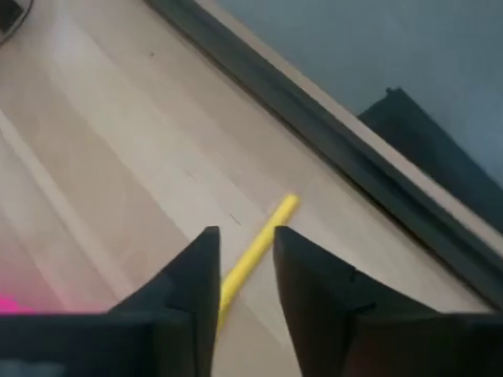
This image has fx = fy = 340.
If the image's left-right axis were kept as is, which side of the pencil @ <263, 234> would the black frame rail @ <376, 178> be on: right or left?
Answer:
right
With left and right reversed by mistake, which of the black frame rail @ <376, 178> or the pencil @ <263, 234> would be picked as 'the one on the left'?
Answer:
the black frame rail
